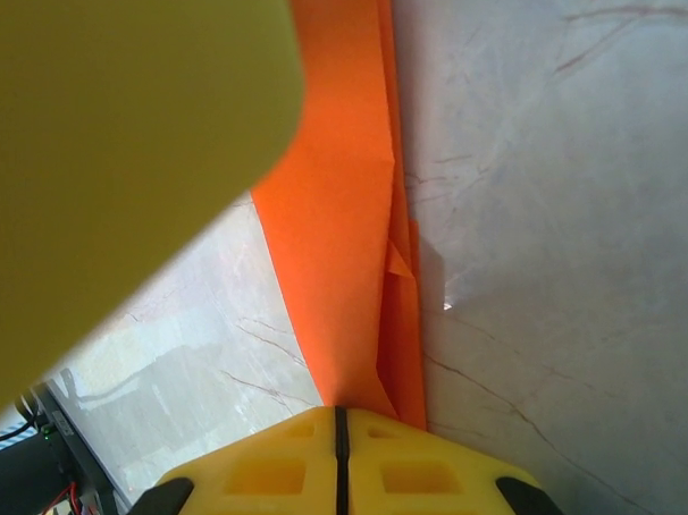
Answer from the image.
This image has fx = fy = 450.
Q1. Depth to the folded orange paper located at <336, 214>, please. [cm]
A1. It's 7.6cm away.

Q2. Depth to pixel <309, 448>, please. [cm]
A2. It's 7.1cm away.

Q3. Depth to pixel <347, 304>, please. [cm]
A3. It's 8.0cm away.

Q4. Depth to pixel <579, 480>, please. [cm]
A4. It's 6.1cm away.

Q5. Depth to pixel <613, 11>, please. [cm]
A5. It's 4.6cm away.

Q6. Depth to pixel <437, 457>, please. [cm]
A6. It's 6.8cm away.

